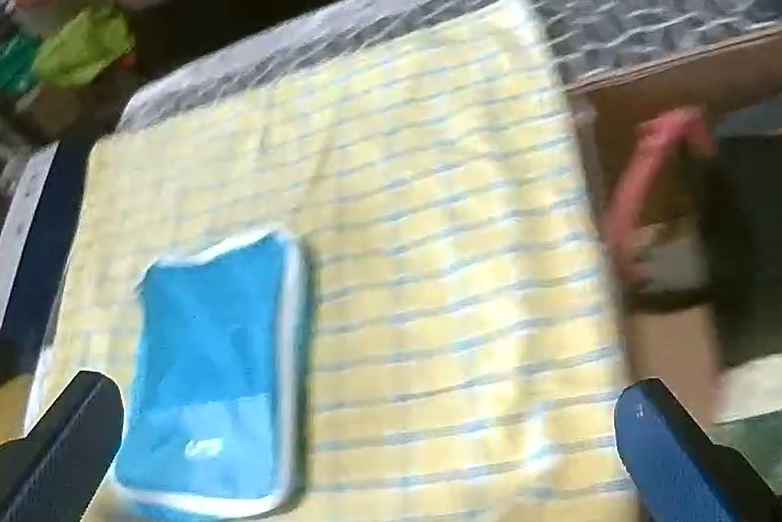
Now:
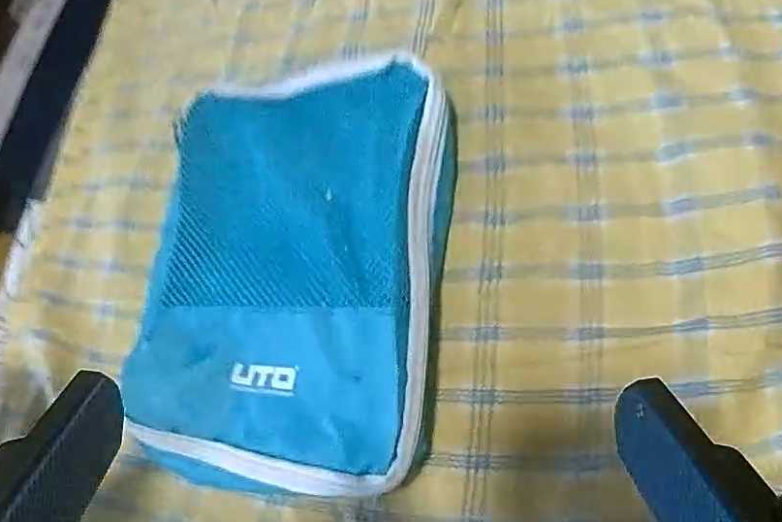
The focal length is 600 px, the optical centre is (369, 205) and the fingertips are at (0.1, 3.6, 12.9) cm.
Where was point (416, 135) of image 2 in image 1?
[280, 285]
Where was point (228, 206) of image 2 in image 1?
[176, 340]
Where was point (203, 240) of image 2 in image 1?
[162, 365]
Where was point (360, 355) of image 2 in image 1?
[255, 425]
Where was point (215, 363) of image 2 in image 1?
[173, 443]
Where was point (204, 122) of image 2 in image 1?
[156, 284]
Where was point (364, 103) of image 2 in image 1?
[251, 264]
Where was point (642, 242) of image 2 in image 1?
[436, 332]
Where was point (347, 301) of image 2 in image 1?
[247, 393]
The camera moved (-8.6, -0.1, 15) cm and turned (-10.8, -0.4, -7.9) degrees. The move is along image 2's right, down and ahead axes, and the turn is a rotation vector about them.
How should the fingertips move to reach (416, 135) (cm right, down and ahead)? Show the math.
Match in image 1: (280, 285)
Lens distortion: small
With the camera's turn undone = (280, 285) rotated by (10.8, 0.4, 7.9) degrees = (282, 159)
Shift in x = 282 - 416 = -134 px
Pixels from centre = 282 - 369 = -87 px
Depth = (focal length · move right - pixels from centre · move ahead) / shift = (600 · (-8.6) - (-87) · 15) / (-134) = (-5160 - (-1305)) / (-134) = -3855 / (-134) = 28.8 cm
Right of the camera = (x - centre x) · depth / focal length = (416 - 369) · 28.8 / 600 = 2.3 cm
Down from the camera = (y - centre y) · depth / focal length = (135 - 205) · 28.8 / 600 = -3.4 cm
From the fingertips = (right, down, depth) - fingertips = (2.3, -3.4, 28.8) - (0.1, 3.6, 12.9) = (2.2, -7.0, 15.9) cm
Would the fingertips close on that exact spot? no
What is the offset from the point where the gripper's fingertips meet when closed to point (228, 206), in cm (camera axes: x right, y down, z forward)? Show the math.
Match in image 1: (176, 340)
Lens distortion: too large to triangulate
Depth by eye ≈ 33.0 cm
Right of the camera ≈ -7.9 cm
Down from the camera ≈ 0.0 cm
From the fingertips = (right, down, depth) - fingertips = (-7.9, 0.0, 33.0) - (0.1, 3.6, 12.9) = (-8.0, -3.6, 20.1) cm
Would the fingertips close on that exact spot? no
